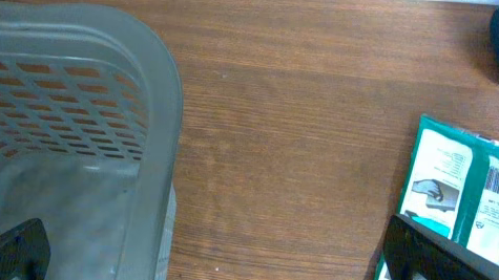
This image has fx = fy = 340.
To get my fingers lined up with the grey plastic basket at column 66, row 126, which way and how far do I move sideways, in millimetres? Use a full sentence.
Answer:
The left-right offset of the grey plastic basket at column 66, row 126 with respect to the end effector is 157 mm to the left.
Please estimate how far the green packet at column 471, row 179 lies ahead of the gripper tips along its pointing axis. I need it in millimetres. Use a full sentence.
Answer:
In the pointing direction, the distance still to close between the jaws and the green packet at column 471, row 179 is 264 mm.
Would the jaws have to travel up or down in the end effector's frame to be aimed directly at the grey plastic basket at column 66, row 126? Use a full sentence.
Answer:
In the tool frame, the vertical direction toward the grey plastic basket at column 66, row 126 is down.
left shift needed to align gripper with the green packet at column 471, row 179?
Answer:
no
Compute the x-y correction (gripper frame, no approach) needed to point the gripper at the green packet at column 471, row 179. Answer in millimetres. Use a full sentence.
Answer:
To line the gripper up with the green packet at column 471, row 179 in its own frame, it should move 306 mm to the right and 178 mm down.
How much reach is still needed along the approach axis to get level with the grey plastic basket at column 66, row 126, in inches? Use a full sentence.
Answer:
The grey plastic basket at column 66, row 126 lies ahead of the gripper tips, along the gripper axis, by 9.4 in.
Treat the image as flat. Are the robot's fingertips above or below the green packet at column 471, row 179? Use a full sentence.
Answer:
The robot's fingertips appear below the green packet at column 471, row 179 in the image.
